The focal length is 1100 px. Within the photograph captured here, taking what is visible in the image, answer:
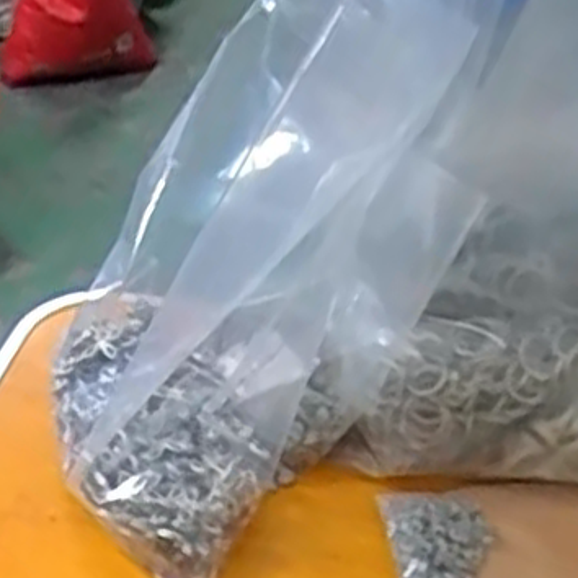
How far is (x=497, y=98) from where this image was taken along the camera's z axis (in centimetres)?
56.3

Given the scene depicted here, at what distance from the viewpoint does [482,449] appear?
53.5 centimetres

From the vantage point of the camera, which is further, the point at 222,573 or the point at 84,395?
the point at 84,395

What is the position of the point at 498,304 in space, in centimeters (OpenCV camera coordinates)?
(10.0, 0.8, 52.9)

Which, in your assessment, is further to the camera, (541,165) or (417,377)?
(541,165)

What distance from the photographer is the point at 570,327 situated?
529 millimetres

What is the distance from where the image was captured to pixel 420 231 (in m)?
0.548

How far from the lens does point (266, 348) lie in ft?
1.919

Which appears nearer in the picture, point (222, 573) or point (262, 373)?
point (222, 573)

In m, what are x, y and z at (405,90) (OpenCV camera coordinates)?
(0.048, -0.081, 0.459)

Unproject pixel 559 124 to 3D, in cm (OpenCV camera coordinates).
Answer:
(14.0, -8.4, 58.3)

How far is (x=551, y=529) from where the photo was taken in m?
0.523

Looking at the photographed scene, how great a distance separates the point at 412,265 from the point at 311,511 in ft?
0.428

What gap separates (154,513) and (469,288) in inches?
7.35

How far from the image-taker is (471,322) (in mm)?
523

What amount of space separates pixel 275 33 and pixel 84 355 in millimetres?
188

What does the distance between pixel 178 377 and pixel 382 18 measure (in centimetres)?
19.8

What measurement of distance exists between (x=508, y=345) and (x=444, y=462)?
69 millimetres

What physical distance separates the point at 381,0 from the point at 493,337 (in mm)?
162

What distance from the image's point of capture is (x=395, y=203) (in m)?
0.548

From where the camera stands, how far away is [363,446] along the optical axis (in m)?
0.551
